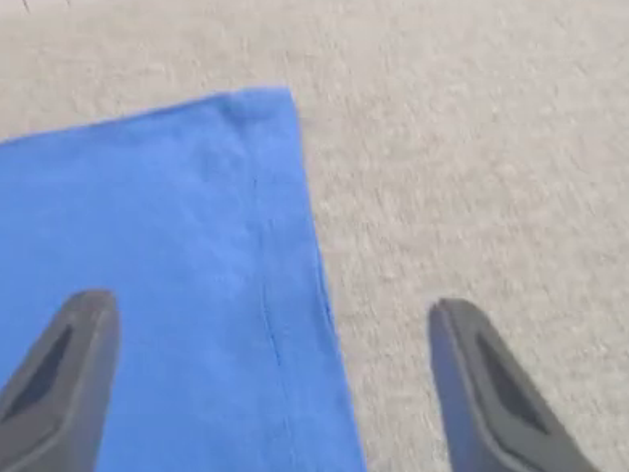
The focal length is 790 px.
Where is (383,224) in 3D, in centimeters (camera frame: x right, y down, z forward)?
(2.1, -0.3, 24.6)

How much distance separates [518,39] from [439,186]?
8.9cm

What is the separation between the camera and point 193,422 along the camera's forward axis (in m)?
0.19

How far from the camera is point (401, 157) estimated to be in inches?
10.48

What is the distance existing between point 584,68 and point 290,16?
0.12 m

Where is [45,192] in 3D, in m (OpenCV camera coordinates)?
(-0.090, -0.014, 0.257)

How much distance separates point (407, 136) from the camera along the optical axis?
0.27 metres

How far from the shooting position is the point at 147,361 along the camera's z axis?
207 millimetres

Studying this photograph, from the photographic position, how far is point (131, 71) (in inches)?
12.40

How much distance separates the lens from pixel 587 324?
21.5 cm

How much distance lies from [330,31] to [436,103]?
0.07 meters

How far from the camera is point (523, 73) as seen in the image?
0.966 feet

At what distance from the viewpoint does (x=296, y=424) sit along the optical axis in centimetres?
19.4

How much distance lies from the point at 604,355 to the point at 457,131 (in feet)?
0.32

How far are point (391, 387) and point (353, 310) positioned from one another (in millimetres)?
27

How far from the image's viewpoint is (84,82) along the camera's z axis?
0.31 m

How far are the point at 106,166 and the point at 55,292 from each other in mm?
54

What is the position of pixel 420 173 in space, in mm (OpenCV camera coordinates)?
(34, -20, 260)
